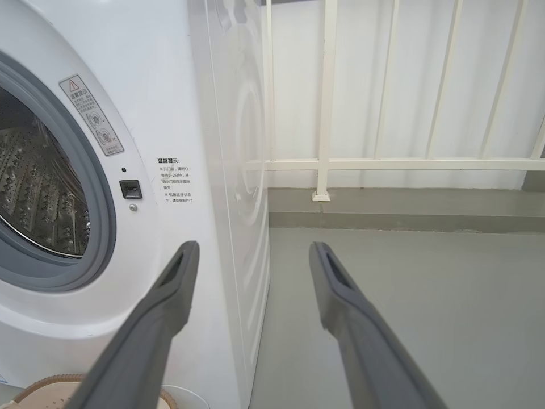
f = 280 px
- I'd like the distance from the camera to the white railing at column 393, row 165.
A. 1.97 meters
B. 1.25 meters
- B. 1.25 meters
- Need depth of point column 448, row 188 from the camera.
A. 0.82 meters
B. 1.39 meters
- B. 1.39 meters
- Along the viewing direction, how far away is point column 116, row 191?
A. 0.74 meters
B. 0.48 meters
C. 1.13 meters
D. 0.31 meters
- D. 0.31 meters
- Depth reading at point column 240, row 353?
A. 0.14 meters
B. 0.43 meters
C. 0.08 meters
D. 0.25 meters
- B. 0.43 meters
